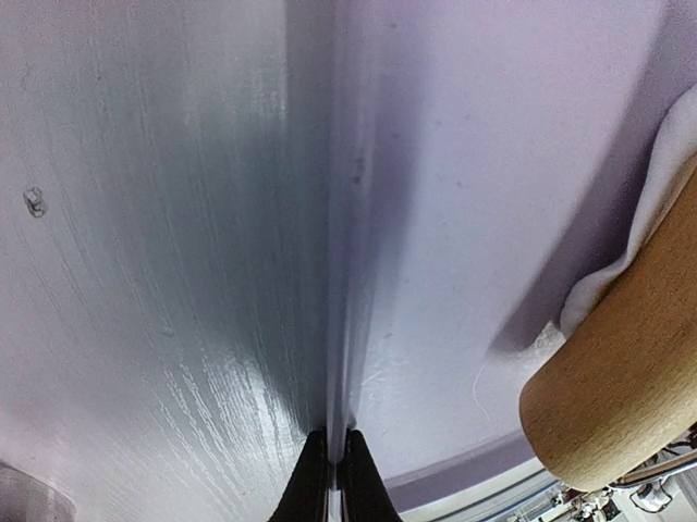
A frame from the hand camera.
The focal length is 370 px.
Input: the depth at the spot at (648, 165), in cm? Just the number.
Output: 6.7
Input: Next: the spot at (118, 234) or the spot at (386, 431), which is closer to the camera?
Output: spot at (118, 234)
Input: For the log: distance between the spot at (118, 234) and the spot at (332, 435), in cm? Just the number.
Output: 7.2
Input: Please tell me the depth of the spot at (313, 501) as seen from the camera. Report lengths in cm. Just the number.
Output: 6.0
